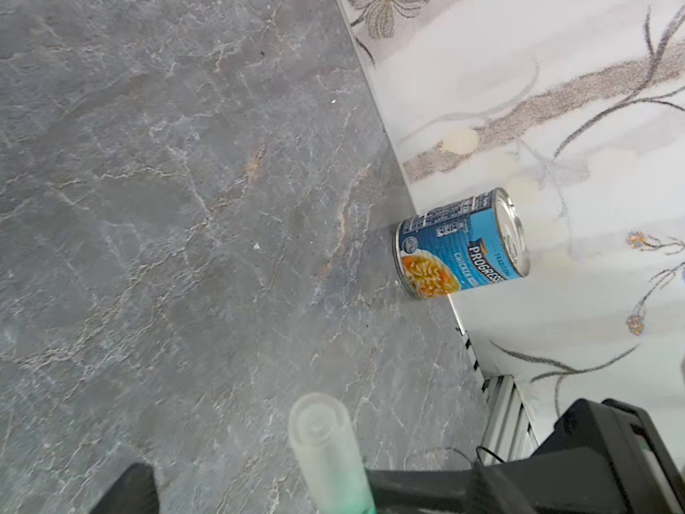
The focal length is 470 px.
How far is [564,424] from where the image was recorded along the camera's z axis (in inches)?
6.98

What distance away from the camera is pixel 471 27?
1.823 feet

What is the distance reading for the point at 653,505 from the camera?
14.5 cm

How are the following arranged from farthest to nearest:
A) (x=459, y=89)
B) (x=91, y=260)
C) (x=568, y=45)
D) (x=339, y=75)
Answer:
1. (x=459, y=89)
2. (x=568, y=45)
3. (x=339, y=75)
4. (x=91, y=260)

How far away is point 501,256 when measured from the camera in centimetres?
43.7

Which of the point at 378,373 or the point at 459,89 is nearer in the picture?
the point at 378,373

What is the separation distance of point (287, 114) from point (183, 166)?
135 mm

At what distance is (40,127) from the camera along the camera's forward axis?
21.9cm

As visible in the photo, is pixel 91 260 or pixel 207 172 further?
pixel 207 172

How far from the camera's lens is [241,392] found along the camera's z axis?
0.289 metres

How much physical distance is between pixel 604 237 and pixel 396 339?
0.298 meters

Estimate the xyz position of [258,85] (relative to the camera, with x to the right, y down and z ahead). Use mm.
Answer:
(-69, -132, 370)

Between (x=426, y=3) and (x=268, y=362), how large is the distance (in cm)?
46.7

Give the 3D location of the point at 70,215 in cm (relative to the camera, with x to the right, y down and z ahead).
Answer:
(-13.5, -2.0, 22.4)

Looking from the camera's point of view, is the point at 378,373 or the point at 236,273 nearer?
the point at 236,273

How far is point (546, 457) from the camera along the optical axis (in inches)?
6.07

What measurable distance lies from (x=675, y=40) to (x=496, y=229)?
273 mm

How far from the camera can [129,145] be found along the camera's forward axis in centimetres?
25.9

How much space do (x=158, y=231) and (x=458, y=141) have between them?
447 mm

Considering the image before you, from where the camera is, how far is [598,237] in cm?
57.7

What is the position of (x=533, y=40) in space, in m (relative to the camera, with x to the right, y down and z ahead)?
(0.217, -0.234, 0.534)

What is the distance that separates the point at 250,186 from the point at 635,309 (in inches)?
19.51

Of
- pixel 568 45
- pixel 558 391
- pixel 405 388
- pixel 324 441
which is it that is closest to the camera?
pixel 324 441
